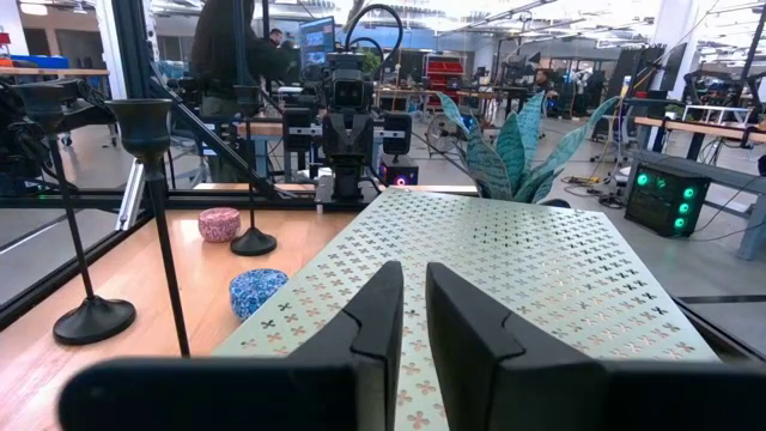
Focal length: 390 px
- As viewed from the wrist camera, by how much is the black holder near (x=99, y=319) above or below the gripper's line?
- Down by 7.0 inches.
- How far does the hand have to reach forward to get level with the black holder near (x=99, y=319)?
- Approximately 8.9 inches.
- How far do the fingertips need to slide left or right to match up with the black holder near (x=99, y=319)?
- Left by 11.5 inches.
